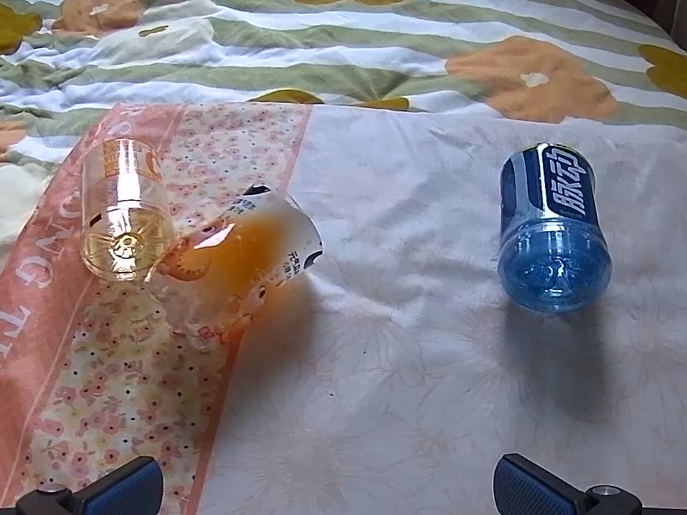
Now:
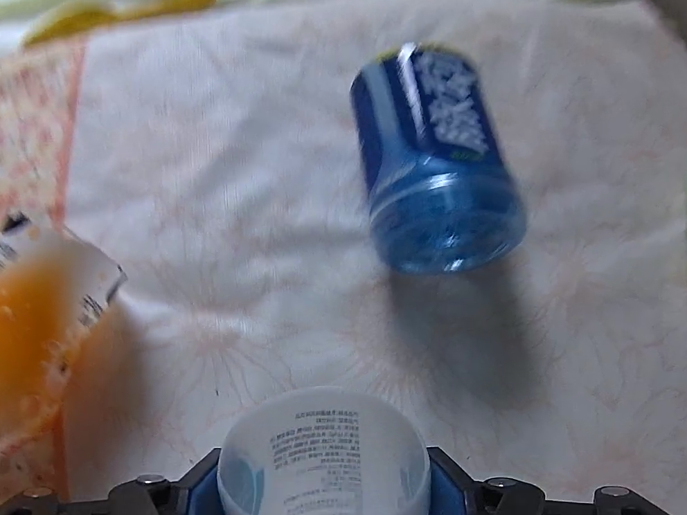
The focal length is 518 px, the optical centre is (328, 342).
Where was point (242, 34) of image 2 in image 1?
[429, 127]
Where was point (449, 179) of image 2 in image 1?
[557, 226]
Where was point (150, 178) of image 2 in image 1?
[347, 207]
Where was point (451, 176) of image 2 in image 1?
[558, 225]
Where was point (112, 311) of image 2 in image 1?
[300, 282]
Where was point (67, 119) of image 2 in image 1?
[291, 154]
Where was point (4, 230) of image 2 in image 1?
[247, 193]
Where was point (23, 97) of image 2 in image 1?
[258, 131]
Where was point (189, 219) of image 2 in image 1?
[371, 238]
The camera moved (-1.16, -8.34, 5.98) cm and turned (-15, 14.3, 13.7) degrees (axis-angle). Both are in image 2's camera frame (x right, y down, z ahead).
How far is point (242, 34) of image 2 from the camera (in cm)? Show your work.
Same point in image 1: (429, 127)
Lens distortion: too large to triangulate
Depth ≈ 26.1 cm
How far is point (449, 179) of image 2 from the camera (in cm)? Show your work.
Same point in image 1: (557, 226)
Lens distortion: too large to triangulate
Depth ≈ 17.6 cm
